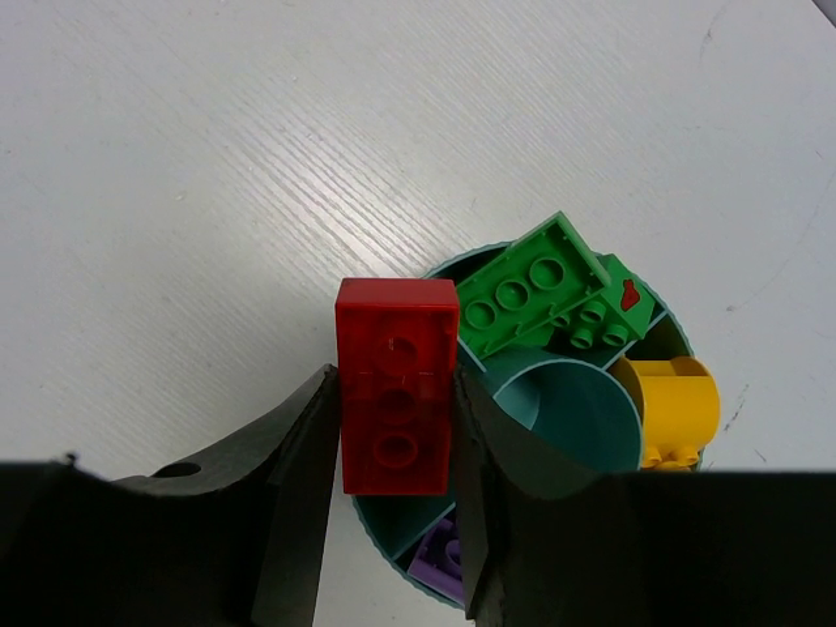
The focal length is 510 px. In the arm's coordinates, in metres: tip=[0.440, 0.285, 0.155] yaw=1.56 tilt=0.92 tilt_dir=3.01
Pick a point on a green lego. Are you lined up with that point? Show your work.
Green lego: pixel (546, 273)
Where the gripper would land if it went straight down: (396, 378)
Offset right in the image ~ 0.059 m
Offset up in the image ~ 0.036 m
Image right, in the arm's axes = (cos(yaw), sin(yaw)) = (cos(1.56), sin(1.56)) = (0.011, 1.000)
Image up, in the arm's axes = (-sin(yaw), cos(yaw)) = (-1.000, 0.011)
Move = offset right * image right + offset up * image up = 0.059 * (0.011, 1.000) + 0.036 * (-1.000, 0.011) = (-0.035, 0.059) m
Goal = tip + move = (0.440, 0.285) + (-0.035, 0.059) = (0.405, 0.344) m
Distance to move = sqrt((-0.035)**2 + 0.059**2) = 0.069 m
Lined up (within 0.02 m)? 0.069 >= 0.02, so no
